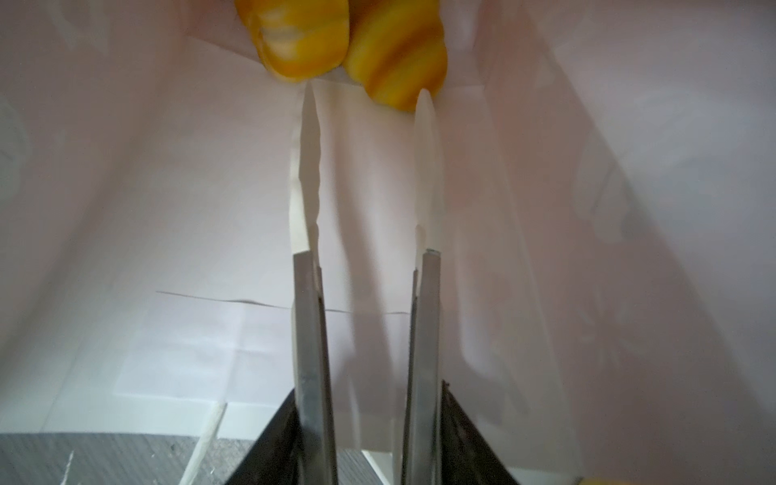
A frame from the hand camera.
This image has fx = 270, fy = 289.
Q1. The fake bread located at (302, 37): nearer than 30 centimetres to the end effector's fingertips?
A1. Yes

